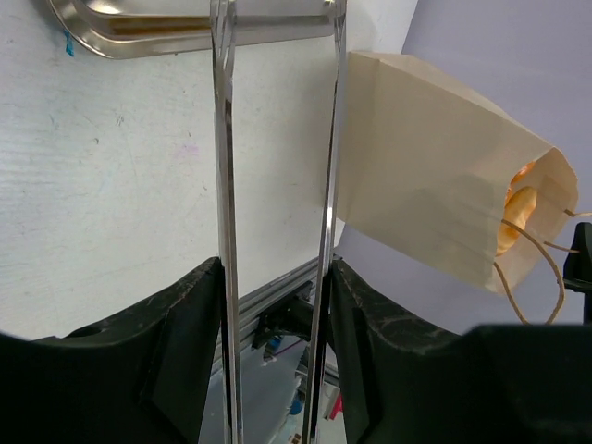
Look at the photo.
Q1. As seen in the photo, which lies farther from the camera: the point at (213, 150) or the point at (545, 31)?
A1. the point at (545, 31)

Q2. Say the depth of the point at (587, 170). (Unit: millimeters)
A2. 684 mm

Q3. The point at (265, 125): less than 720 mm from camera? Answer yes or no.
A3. yes

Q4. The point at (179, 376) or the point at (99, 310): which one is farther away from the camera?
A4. the point at (99, 310)

